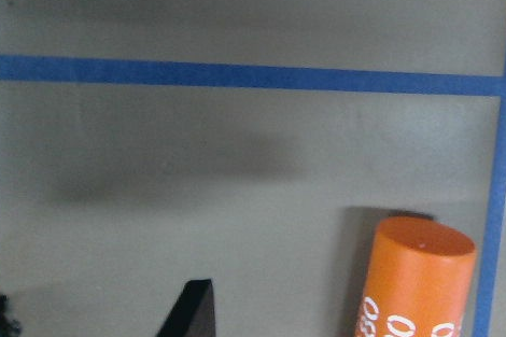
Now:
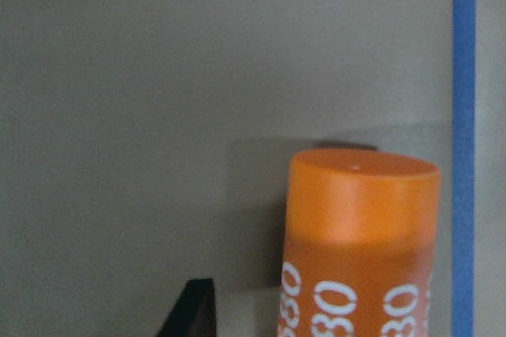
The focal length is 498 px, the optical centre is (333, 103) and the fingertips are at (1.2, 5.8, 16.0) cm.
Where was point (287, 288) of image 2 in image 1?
[368, 314]
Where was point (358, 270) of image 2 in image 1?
[417, 311]
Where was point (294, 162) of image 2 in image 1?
[377, 232]
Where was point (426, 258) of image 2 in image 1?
[461, 306]
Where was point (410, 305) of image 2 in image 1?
[448, 335]
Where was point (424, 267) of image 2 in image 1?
[459, 311]
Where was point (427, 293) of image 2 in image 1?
[459, 327]
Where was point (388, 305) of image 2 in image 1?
[434, 334]
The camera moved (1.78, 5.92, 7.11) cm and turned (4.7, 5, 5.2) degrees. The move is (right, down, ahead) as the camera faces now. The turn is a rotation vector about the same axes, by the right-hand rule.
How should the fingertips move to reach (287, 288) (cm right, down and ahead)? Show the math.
In image 1: (368, 314)
Lens distortion: small
Corrected for the turn = (368, 314) rotated by (-4.7, -5, -5.2) degrees = (347, 361)
Shift in y = 361 - 288 = 73 px
Pixels from centre = 361 - 103 = 258 px
Depth = (focal length · move down - pixels from centre · move ahead) / shift = (498 · 5.92 - 258 · 7.11) / 73 = (2948.16 - 1834.38) / 73 = 1113.78 / 73 = 15.3 cm
Right of the camera = (x - centre x) · depth / focal length = (287 - 333) · 15.3 / 498 = -1.4 cm
Down from the camera = (y - centre y) · depth / focal length = (288 - 103) · 15.3 / 498 = 5.7 cm
Offset = (right, down, depth) - fingertips = (-1.4, 5.7, 15.3) - (1.2, 5.8, 16.0) = (-2.6, -0.1, -0.7) cm
Between the fingers? maybe
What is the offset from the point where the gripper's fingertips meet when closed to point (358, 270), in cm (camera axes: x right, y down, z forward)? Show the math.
In image 1: (417, 311)
Lens distortion: small
Corrected for the turn = (417, 311) rotated by (-4.7, -5, -5.2) degrees = (396, 351)
Shift in y = 351 - 270 = 81 px
Pixels from centre = 351 - 103 = 248 px
Depth = (focal length · move down - pixels from centre · move ahead) / shift = (498 · 5.92 - 248 · 7.11) / 81 = (2948.16 - 1763.28) / 81 = 1184.88 / 81 = 14.6 cm
Right of the camera = (x - centre x) · depth / focal length = (358 - 333) · 14.6 / 498 = 0.7 cm
Down from the camera = (y - centre y) · depth / focal length = (270 - 103) · 14.6 / 498 = 4.9 cm
Offset = (right, down, depth) - fingertips = (0.7, 4.9, 14.6) - (1.2, 5.8, 16.0) = (-0.5, -0.9, -1.4) cm
Between the fingers? maybe
